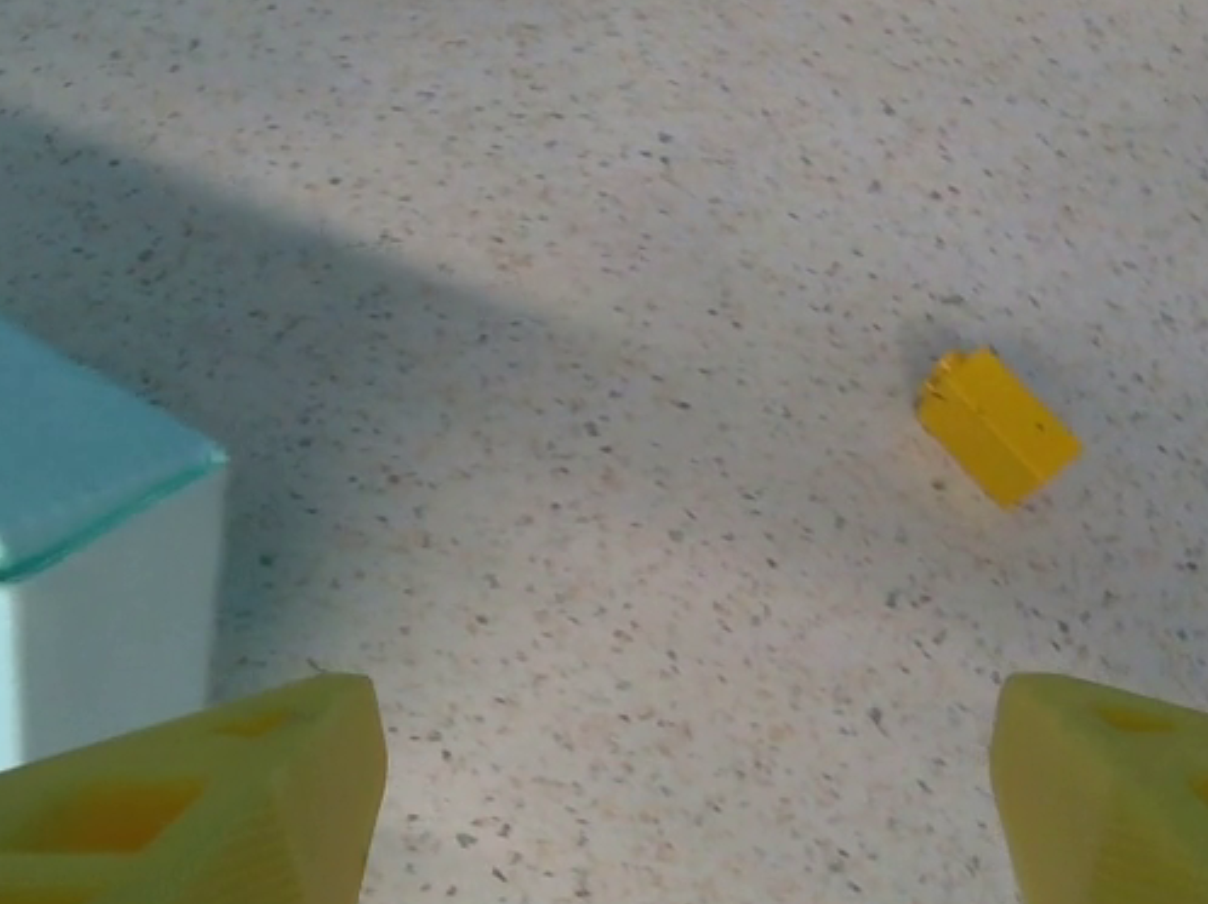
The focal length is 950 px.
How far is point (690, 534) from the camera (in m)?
0.270
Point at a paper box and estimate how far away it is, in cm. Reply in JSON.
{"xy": [57, 505], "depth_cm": 13.5}
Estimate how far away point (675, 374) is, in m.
0.289
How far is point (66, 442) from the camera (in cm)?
14.5
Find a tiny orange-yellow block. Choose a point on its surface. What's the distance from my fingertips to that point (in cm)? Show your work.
Where the fingertips would meet: pixel (687, 720), depth: about 9.3 cm
Tiny orange-yellow block: pixel (1012, 444), depth: about 25.0 cm
Forward = object depth - fingertip depth = 25.0 - 9.3 = 15.7 cm
Right of the fingertips: about 8.8 cm
Down from the fingertips: about -1.4 cm
Straight-line distance = sqrt(forward^2 + right^2 + down^2) = sqrt(15.7^2 + 8.8^2 + (-1.4)^2) = 18.1 cm
